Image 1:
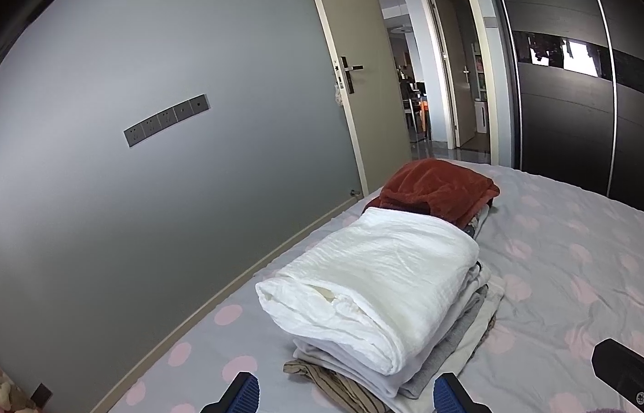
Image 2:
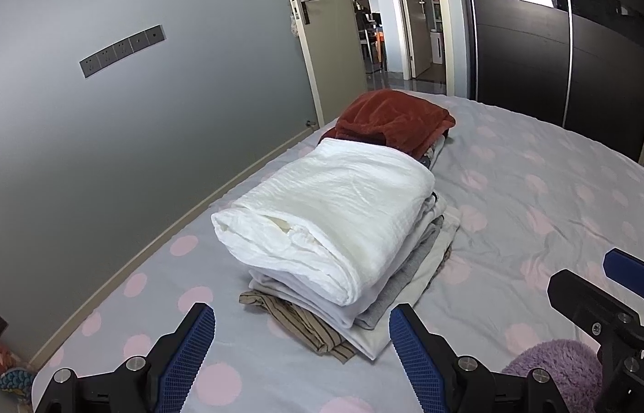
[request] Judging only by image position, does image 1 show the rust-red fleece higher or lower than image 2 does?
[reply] lower
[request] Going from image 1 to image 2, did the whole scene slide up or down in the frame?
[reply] up
